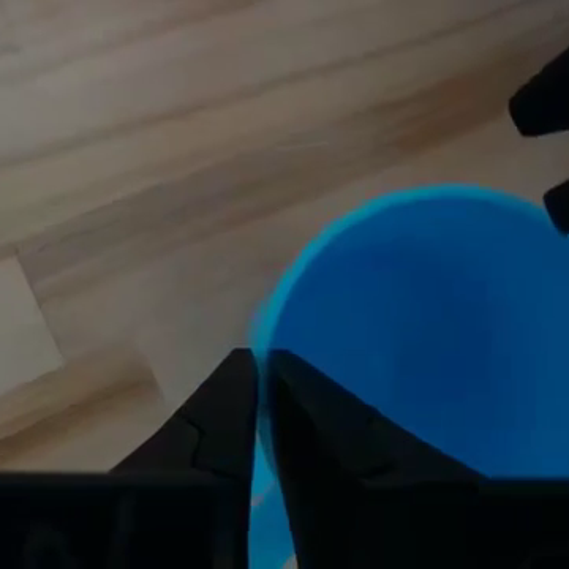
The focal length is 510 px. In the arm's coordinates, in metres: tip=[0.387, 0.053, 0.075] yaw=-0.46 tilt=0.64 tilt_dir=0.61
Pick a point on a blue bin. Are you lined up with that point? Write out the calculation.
Blue bin: pixel (463, 313)
Where the gripper would land if it went straight down: (167, 386)
Offset right in the picture ≈ 0.072 m
Offset up in the picture ≈ 0.020 m
Picture right, in the arm's axes = (cos(yaw), sin(yaw)) = (cos(-0.46), sin(-0.46)) = (0.896, -0.444)
Picture up, in the arm's axes = (-sin(yaw), cos(yaw)) = (0.444, 0.896)
Move = offset right · picture right + offset up · picture up = 0.072 · (0.896, -0.444) + 0.020 · (0.444, 0.896) = (0.073, -0.014) m
Goal = tip + move = (0.387, 0.053) + (0.073, -0.014) = (0.460, 0.039) m
Length of the move = √(0.073² + (-0.014)²) = 0.074 m
Lined up (within 0.02 m)? 0.074 ≥ 0.02, so no
